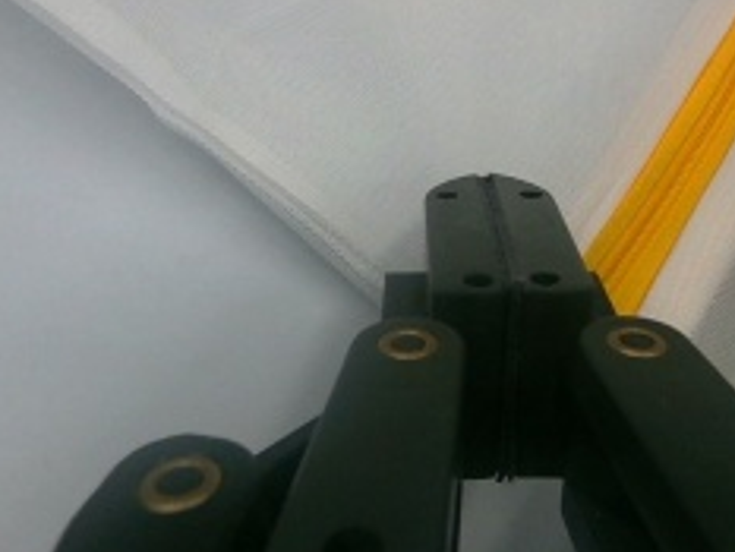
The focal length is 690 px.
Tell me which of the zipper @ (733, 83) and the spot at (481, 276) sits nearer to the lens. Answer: It looks like the spot at (481, 276) is nearer.
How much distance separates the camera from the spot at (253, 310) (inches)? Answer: 4.4 in.
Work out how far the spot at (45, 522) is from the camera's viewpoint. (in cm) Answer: Looks like 9.8 cm.
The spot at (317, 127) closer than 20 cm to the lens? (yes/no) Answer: yes
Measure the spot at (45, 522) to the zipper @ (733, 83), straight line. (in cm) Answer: My estimate is 13.2 cm.
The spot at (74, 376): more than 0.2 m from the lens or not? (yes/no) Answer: no
